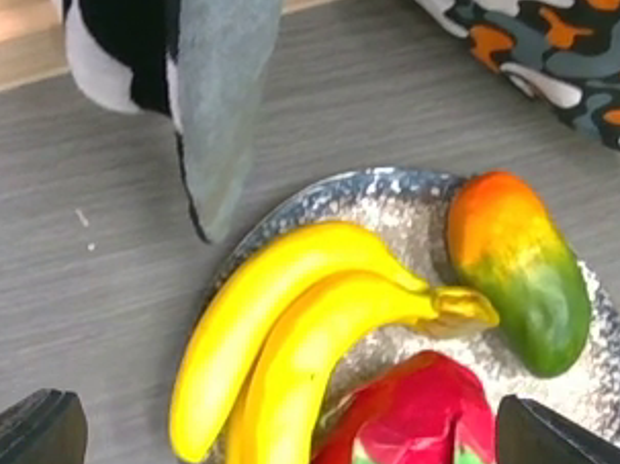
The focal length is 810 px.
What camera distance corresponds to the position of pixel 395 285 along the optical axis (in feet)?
1.359

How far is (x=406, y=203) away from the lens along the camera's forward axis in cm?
48.7

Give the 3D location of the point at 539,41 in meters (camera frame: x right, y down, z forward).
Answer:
(0.121, -0.099, 0.435)

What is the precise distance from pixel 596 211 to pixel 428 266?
132 mm

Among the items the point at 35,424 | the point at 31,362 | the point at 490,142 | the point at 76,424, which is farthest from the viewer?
the point at 490,142

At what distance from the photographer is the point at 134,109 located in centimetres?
41.8

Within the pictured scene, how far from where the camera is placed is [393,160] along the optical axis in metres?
0.508

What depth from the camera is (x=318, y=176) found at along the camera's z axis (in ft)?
1.617

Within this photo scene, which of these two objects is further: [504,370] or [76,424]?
[504,370]

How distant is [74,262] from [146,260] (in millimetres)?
39

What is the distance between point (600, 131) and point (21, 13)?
335 millimetres

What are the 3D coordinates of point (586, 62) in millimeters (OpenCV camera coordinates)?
(144, -88, 428)

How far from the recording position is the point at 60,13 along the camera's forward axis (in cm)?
41.9

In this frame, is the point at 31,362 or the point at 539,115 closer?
the point at 31,362

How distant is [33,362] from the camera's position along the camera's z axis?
1.388 ft

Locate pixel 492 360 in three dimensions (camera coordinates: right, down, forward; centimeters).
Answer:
(10.9, 7.7, 47.5)

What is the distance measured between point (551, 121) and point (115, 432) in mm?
344

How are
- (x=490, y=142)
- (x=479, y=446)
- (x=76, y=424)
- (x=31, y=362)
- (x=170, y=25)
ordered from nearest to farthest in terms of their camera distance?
(x=76, y=424), (x=170, y=25), (x=479, y=446), (x=31, y=362), (x=490, y=142)

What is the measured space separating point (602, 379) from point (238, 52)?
1.085 ft

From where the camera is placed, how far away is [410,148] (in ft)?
1.684

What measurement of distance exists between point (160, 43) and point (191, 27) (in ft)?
0.443

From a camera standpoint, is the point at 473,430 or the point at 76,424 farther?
the point at 473,430

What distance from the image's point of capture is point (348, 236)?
1.371 feet
